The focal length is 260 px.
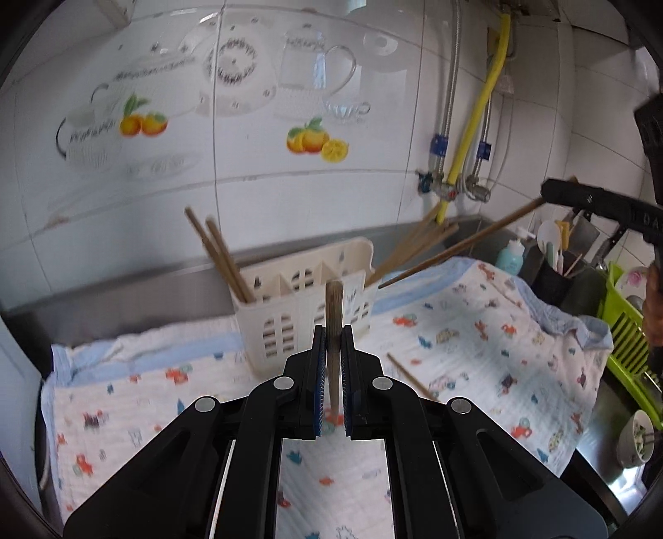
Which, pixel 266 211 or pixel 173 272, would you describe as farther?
pixel 266 211

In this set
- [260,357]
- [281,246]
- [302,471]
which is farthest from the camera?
[281,246]

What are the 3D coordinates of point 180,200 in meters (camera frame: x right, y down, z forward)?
(-0.203, -0.090, 0.285)

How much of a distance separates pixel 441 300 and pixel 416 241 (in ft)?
0.80

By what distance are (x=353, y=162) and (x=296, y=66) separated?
17.9 centimetres

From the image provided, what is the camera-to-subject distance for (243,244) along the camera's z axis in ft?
1.20

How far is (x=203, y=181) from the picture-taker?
290 millimetres

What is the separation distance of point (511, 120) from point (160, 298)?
841mm

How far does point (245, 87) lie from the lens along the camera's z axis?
24.7cm

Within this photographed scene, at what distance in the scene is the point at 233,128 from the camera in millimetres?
272

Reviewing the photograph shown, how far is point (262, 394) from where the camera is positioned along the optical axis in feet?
0.24

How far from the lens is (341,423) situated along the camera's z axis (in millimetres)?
271

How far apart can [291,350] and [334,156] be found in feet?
0.93

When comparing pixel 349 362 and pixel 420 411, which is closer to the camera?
pixel 420 411

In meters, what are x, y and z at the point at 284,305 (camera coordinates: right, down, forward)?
(-0.050, 0.038, 0.255)

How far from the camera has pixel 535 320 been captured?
0.44 metres

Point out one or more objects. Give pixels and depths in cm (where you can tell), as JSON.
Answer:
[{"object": "chopstick", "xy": [332, 315], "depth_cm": 13.4}, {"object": "cream utensil holder", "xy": [307, 307], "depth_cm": 27.3}, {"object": "blue soap bottle", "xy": [512, 255], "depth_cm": 50.1}, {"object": "patterned cloth", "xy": [477, 332], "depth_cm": 41.0}, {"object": "yellow hose", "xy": [474, 123], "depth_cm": 38.4}, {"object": "dark utensil pot", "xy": [555, 282]}]

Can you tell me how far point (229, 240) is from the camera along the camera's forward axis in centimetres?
35.4
